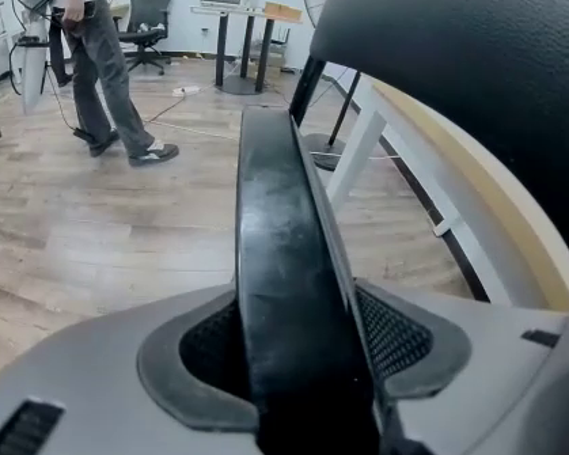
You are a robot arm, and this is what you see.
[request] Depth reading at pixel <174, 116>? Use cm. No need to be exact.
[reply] About 133cm from the camera.
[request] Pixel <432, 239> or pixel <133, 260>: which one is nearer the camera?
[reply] Pixel <133, 260>, I think.
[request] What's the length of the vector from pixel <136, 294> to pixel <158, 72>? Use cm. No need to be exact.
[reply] Just about 237cm.
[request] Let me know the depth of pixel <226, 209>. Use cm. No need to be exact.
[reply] It's 100cm away.
